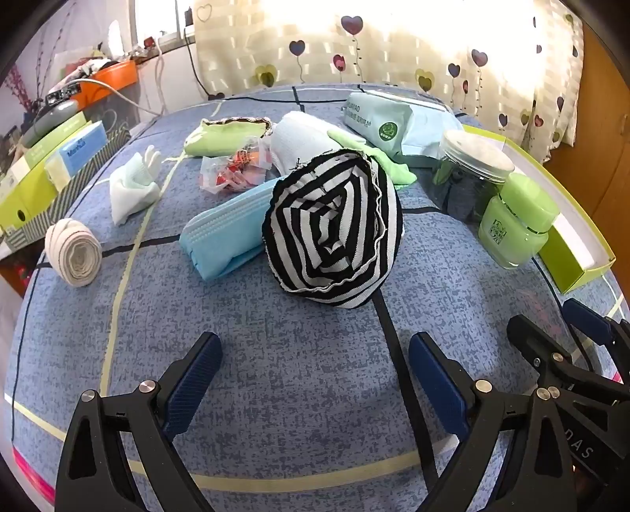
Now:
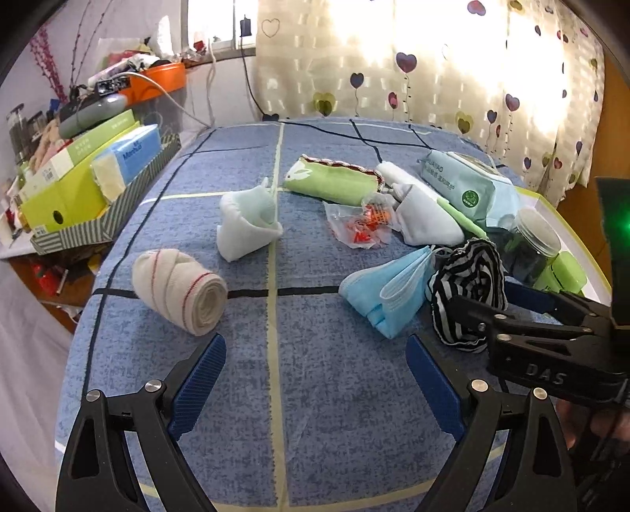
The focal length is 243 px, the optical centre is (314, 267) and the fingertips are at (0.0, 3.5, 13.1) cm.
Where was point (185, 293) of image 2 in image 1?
[59, 250]
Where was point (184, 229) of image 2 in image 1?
[99, 206]
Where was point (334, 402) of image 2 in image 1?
[149, 350]
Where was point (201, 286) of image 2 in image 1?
[69, 241]
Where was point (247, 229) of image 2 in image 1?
[120, 192]
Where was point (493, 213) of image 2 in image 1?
[411, 139]
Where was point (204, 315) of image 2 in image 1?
[78, 268]
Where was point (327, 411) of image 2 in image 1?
[142, 358]
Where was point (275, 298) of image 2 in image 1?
[136, 251]
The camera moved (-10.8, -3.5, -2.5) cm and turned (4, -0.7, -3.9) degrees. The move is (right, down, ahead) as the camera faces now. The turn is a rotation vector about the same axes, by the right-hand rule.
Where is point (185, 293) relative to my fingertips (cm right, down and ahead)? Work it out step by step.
Same point in image 1: (59, 250)
Lens distortion: too large to triangulate
Estimated depth ≈ 13.2 cm
Right of the camera ≈ -7.8 cm
Down from the camera ≈ 1.6 cm
From the fingertips = (right, down, depth) − fingertips = (-7.8, 1.6, 13.2) − (0.0, 3.5, 13.1) = (-7.8, -1.9, 0.1) cm
Would closing now pinch that exact spot? no
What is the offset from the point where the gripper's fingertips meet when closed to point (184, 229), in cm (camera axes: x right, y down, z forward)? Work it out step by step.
Same point in image 1: (99, 206)
Lens distortion: too large to triangulate
Estimated depth ≈ 22.7 cm
Right of the camera ≈ -13.7 cm
Down from the camera ≈ -4.1 cm
From the fingertips = (right, down, depth) − fingertips = (-13.7, -4.1, 22.7) − (0.0, 3.5, 13.1) = (-13.7, -7.6, 9.6) cm
Would closing now pinch that exact spot? no
